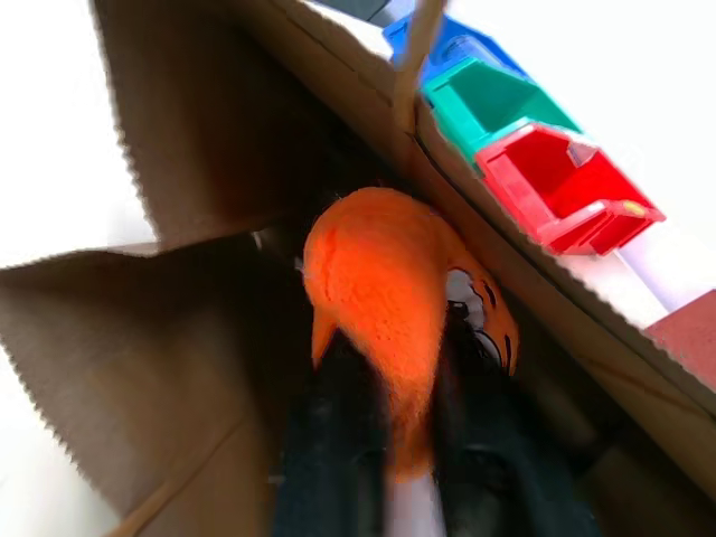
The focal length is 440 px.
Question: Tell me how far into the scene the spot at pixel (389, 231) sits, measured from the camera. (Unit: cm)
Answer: About 7.0 cm.

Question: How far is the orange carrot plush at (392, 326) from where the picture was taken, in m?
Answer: About 0.063 m.

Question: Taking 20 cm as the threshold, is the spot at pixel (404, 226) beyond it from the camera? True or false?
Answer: False.

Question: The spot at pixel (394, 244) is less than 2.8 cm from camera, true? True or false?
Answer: False.

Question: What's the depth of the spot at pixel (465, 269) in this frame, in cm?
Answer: About 7.9 cm.

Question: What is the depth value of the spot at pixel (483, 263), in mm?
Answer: About 80 mm.

